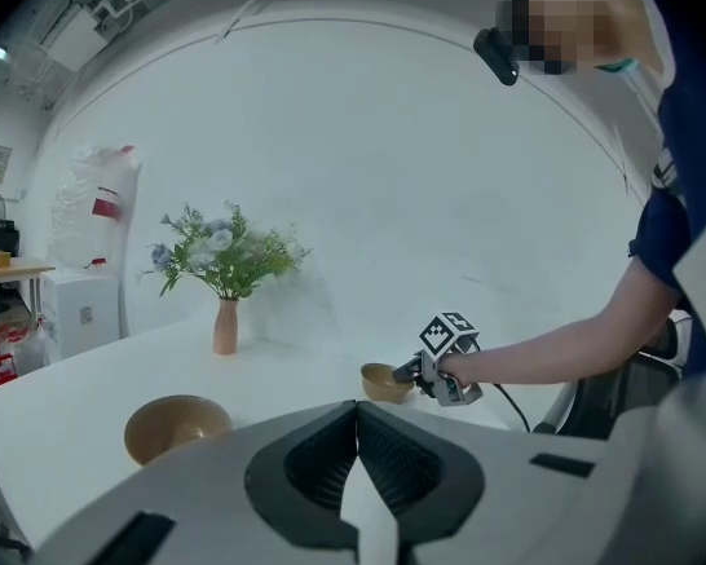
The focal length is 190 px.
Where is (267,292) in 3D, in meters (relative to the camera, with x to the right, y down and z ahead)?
(-0.247, 0.027, 0.533)

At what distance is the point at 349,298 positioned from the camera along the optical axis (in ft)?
1.755

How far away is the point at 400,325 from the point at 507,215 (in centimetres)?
51.4

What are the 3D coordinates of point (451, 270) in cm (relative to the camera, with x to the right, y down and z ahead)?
(28.9, -3.8, 53.6)

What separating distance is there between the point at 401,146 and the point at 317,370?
676mm

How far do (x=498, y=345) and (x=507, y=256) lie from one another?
29.8cm

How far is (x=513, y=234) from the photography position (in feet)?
1.763

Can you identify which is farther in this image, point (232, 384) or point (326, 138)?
point (326, 138)

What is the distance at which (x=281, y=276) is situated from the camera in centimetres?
53.3

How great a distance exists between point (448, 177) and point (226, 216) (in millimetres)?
602

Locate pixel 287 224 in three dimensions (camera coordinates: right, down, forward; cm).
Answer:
(-18.3, -16.6, 53.1)

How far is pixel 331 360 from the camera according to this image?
507mm

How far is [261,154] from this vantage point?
52.8 centimetres

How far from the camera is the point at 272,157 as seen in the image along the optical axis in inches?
20.78

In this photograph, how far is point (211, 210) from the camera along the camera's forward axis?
52.8 cm

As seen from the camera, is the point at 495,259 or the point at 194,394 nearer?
the point at 194,394

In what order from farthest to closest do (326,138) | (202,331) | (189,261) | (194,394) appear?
(326,138) > (202,331) > (189,261) > (194,394)

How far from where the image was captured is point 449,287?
0.537m

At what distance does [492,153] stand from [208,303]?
3.481 ft

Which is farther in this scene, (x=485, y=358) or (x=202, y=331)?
(x=202, y=331)

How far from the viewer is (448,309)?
0.538m

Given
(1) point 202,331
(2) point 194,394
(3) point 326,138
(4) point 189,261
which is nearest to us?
(2) point 194,394

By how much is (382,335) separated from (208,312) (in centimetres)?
54.2
